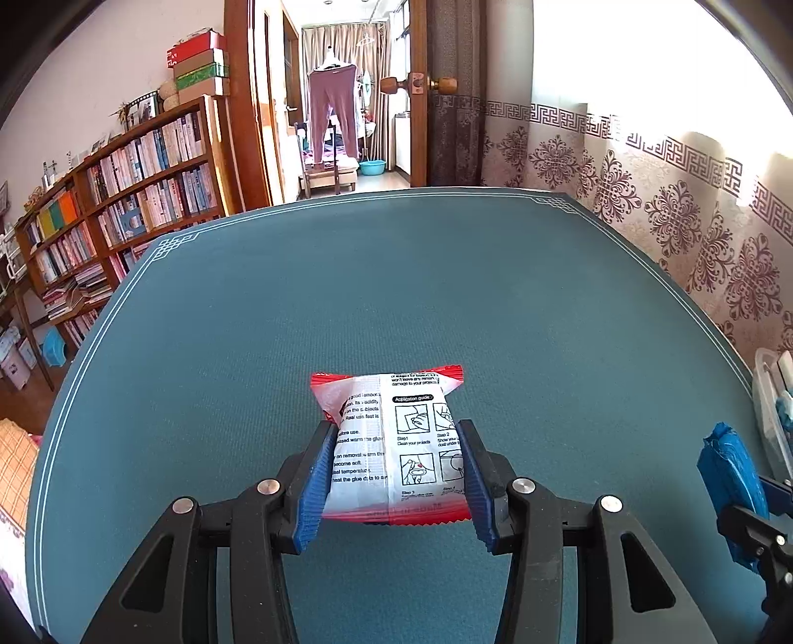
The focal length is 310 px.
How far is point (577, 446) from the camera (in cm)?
15.4
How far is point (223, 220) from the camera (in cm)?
39.7
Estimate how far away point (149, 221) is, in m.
0.96
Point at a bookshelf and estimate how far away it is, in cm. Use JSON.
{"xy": [166, 195], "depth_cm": 92.3}
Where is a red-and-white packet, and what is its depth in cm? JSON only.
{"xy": [397, 457], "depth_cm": 9.6}
